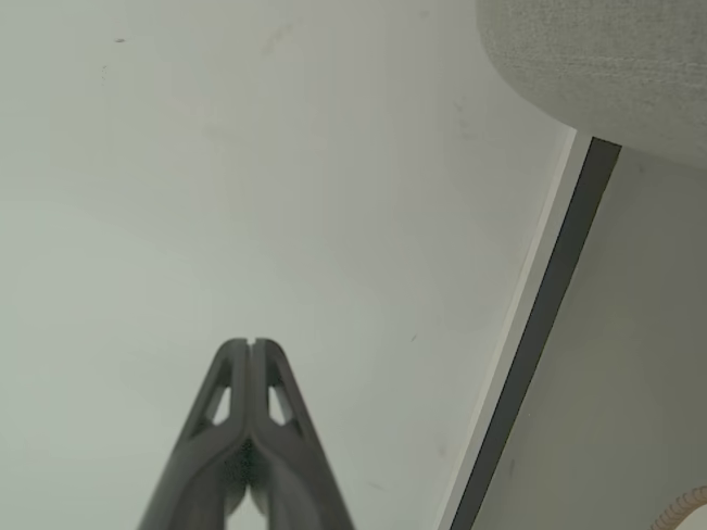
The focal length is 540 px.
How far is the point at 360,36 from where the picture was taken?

60.2cm from the camera.

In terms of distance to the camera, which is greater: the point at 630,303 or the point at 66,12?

Farther: the point at 630,303

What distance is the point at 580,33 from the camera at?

The point at 580,33 sits about 28.2cm away.

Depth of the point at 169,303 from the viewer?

Around 65.5cm.

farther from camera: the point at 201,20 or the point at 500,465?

The point at 500,465 is further.

